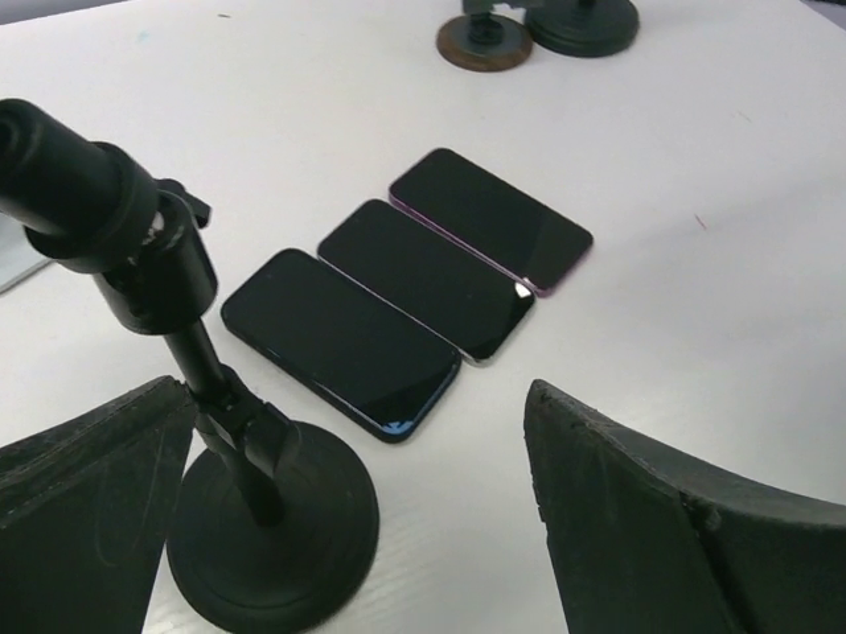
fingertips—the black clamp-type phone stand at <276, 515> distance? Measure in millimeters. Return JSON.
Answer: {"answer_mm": 169}
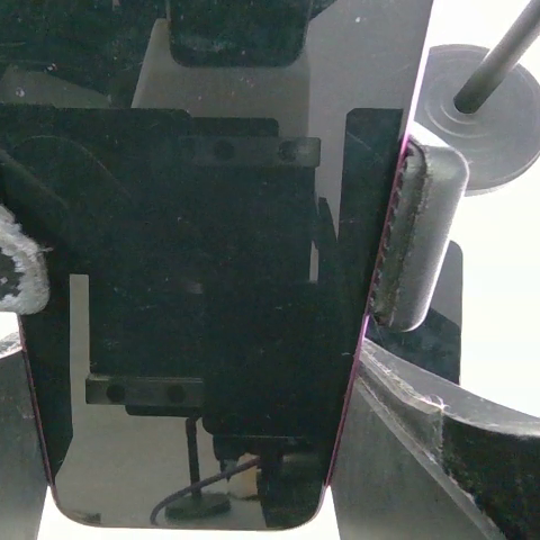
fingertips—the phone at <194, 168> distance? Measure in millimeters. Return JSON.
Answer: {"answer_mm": 77}
